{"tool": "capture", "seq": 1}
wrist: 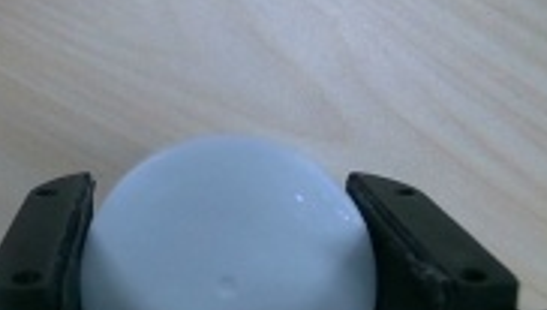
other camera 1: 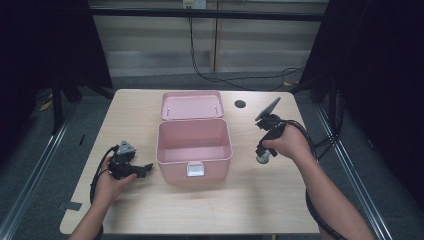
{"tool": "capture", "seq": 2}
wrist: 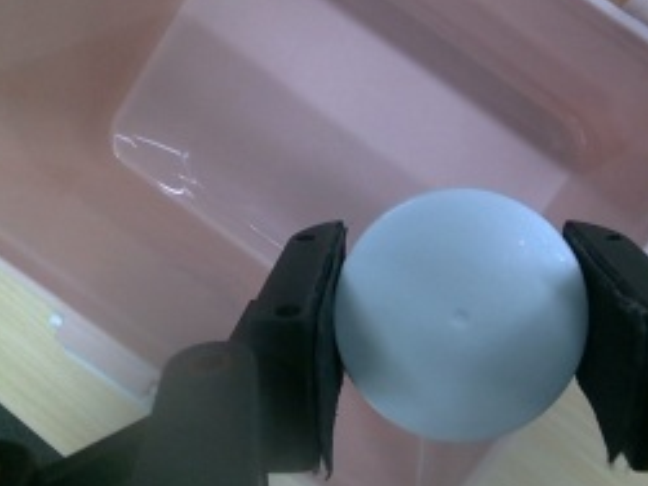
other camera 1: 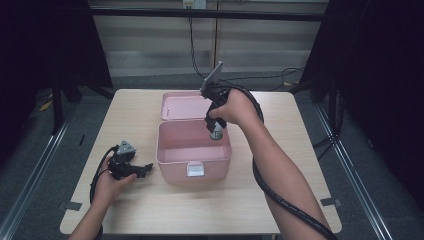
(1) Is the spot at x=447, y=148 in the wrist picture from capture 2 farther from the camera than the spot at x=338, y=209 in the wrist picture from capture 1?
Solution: Yes
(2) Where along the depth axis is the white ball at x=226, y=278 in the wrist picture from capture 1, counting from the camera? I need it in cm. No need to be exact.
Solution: 9 cm
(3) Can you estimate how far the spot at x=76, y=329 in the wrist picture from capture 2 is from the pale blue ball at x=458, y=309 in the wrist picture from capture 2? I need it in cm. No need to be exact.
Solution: 13 cm
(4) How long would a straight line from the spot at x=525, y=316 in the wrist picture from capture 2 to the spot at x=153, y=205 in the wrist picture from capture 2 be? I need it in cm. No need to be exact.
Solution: 25 cm
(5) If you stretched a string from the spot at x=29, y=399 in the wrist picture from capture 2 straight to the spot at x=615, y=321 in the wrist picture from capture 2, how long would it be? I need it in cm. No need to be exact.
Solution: 34 cm
